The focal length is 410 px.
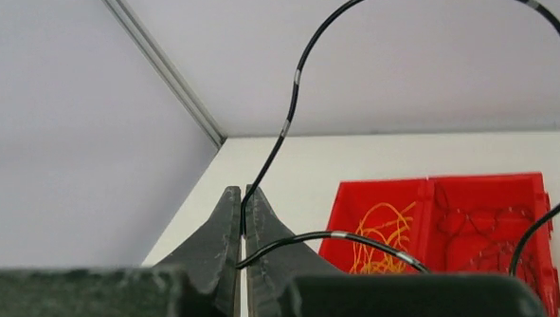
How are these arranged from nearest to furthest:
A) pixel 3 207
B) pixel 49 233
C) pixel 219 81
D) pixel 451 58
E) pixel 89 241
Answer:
pixel 451 58 → pixel 3 207 → pixel 49 233 → pixel 89 241 → pixel 219 81

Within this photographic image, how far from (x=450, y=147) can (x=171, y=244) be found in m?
0.539

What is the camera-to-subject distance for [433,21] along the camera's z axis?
22.26 inches

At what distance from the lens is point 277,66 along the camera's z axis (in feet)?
2.488

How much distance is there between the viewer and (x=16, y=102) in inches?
26.19

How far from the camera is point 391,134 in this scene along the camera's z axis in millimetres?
740

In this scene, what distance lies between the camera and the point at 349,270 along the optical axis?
0.567 meters

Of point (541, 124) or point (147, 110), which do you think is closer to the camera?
point (541, 124)

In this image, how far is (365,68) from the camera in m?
0.676

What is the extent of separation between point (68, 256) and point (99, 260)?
0.205 feet

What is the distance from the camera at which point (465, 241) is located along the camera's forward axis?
0.530 metres

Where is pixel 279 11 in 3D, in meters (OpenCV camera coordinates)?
(-0.002, -0.239, 0.662)

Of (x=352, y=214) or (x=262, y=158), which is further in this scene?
(x=262, y=158)

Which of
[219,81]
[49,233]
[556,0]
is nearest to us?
[556,0]

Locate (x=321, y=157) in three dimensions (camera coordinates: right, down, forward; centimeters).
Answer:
(7.7, -0.3, 78.4)

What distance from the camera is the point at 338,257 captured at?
553 mm

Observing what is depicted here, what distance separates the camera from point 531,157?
582 mm

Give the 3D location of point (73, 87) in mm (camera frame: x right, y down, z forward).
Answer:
(-390, -133, 739)

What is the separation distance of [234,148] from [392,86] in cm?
41.1

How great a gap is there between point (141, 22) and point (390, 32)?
0.510m

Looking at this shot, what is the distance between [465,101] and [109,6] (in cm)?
67.6

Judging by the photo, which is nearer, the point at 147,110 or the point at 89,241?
the point at 89,241

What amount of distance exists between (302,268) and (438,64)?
23.61 inches
